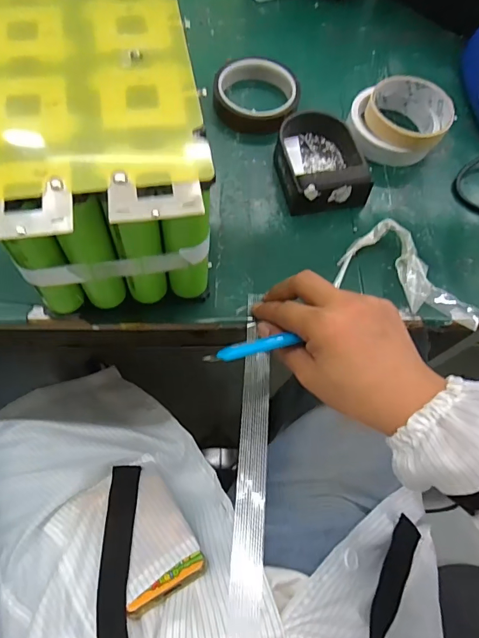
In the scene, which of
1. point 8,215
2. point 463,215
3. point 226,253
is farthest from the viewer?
point 463,215

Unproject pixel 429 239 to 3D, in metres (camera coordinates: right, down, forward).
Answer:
(0.180, -0.074, 0.408)

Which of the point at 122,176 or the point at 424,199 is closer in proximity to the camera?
the point at 122,176

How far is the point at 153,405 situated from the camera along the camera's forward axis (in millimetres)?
526

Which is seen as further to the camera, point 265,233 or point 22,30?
point 265,233

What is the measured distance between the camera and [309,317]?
0.294 m

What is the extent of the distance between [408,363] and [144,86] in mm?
248

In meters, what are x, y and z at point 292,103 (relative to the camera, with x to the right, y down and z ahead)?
(0.055, -0.225, 0.457)

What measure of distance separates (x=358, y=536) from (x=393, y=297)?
0.234 m

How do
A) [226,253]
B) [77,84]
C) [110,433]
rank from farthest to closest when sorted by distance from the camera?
[110,433], [226,253], [77,84]

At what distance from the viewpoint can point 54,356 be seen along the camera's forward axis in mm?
992

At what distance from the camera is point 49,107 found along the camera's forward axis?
252 millimetres

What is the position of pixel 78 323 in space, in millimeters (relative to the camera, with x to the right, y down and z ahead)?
(-136, 6, 350)

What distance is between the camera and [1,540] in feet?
1.382

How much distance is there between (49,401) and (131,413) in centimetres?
10.6

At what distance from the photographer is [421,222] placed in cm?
41.7

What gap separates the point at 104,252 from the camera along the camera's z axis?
0.292m

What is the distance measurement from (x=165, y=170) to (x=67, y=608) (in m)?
0.385

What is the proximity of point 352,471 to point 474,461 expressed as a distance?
0.231 m

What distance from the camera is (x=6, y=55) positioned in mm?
267

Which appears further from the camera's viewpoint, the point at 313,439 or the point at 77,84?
the point at 313,439

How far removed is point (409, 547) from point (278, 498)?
0.450ft

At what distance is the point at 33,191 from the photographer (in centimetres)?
22.6
